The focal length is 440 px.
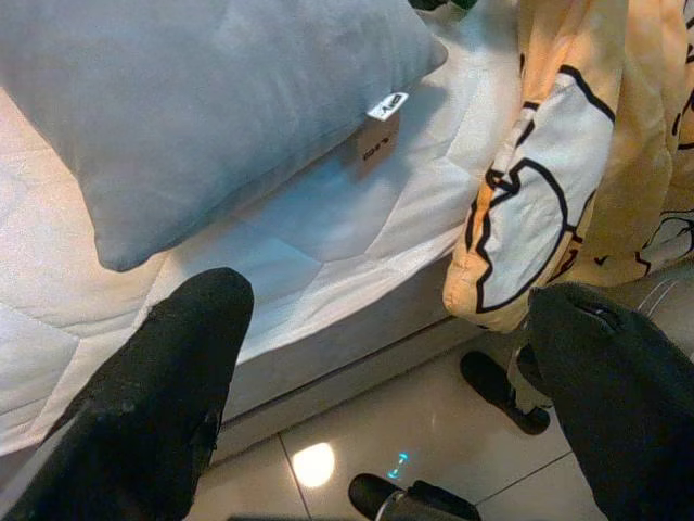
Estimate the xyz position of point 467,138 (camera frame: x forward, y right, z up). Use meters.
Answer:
(0.375, 0.098, 0.107)

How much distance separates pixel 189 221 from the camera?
0.219 m

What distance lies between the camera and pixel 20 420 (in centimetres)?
32.3

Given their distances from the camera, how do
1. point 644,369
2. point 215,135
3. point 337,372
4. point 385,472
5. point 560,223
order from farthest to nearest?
point 385,472 → point 337,372 → point 560,223 → point 215,135 → point 644,369

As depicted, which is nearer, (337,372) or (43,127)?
(43,127)

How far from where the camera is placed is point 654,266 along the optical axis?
567 mm

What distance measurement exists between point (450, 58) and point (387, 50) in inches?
5.64

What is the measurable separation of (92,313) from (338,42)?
258 mm

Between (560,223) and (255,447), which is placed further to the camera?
(255,447)

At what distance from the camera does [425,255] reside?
1.237 feet

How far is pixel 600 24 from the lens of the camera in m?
0.325

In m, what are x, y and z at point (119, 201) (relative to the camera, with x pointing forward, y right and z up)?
(0.208, -0.111, 0.030)

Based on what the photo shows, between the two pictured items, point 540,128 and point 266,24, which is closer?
point 266,24

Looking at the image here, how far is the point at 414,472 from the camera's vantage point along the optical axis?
2.613 feet

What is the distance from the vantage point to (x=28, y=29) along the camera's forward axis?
222 mm

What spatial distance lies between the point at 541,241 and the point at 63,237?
0.377 meters

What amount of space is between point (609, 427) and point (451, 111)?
34.8 centimetres

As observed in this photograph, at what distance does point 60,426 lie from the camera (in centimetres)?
5.6

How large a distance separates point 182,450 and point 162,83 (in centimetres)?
19.5

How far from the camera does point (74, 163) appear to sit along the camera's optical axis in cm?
22.3

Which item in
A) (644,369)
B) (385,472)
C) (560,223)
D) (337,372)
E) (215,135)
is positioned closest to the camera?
(644,369)

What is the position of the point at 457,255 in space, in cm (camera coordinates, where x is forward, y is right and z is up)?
(34.9, 8.3, 0.6)

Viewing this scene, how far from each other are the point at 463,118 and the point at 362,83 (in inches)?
5.68
